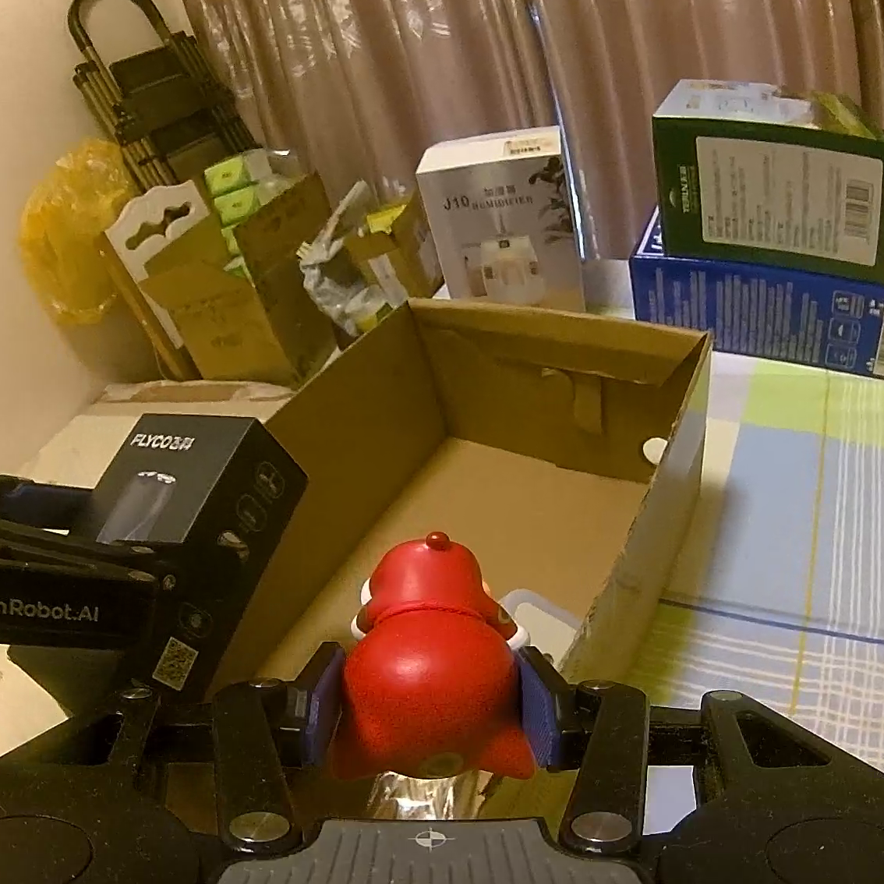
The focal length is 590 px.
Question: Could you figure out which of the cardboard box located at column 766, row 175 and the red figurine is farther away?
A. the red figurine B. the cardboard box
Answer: B. the cardboard box

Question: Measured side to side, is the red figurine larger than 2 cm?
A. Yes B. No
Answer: A. Yes

